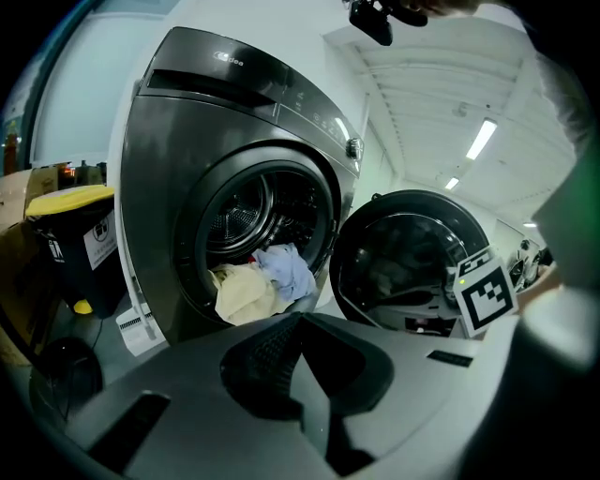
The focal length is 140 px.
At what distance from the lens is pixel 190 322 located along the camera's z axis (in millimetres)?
225

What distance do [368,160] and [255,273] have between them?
3148 millimetres

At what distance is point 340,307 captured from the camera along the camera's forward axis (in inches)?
18.51

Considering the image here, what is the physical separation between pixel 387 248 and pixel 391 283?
97mm

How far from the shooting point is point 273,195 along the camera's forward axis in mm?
760

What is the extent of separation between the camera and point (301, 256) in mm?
542

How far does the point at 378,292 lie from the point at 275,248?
334 millimetres

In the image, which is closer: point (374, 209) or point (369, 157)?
point (374, 209)

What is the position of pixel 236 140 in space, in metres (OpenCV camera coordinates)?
(-0.086, -0.142, 0.165)

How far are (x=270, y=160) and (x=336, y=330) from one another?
25.7cm

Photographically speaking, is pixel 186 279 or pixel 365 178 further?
pixel 365 178

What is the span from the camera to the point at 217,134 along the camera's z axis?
14.6 cm

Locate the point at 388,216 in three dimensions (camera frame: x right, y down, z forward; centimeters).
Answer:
(22.7, -6.4, 31.8)

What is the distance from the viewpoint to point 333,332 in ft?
0.239

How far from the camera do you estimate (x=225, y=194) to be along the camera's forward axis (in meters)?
0.204

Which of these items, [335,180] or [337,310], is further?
[337,310]

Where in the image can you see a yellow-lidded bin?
(81,234)

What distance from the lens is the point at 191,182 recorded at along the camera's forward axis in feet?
0.507
